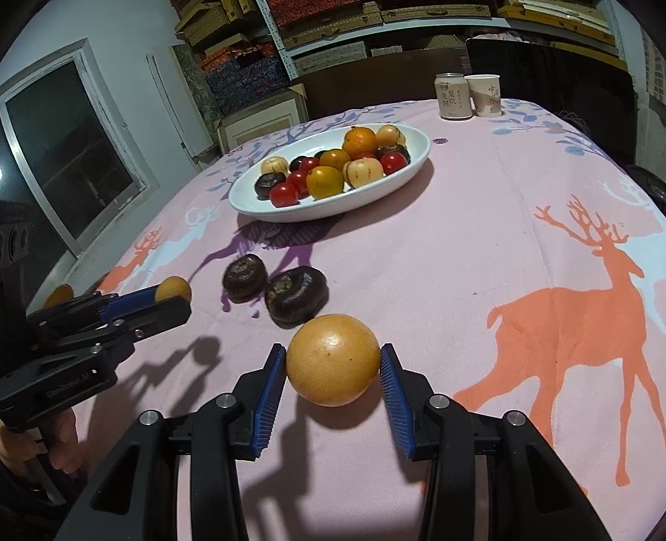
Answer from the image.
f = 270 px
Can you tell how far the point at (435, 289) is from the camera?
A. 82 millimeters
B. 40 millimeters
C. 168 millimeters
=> C. 168 millimeters
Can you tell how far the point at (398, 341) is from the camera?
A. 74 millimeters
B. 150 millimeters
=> B. 150 millimeters
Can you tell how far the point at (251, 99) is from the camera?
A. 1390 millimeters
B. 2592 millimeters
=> A. 1390 millimeters
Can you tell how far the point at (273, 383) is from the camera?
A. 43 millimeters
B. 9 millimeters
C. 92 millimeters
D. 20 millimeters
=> C. 92 millimeters
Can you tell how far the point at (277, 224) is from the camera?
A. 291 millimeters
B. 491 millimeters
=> A. 291 millimeters
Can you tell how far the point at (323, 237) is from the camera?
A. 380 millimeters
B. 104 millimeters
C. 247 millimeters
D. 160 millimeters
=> C. 247 millimeters
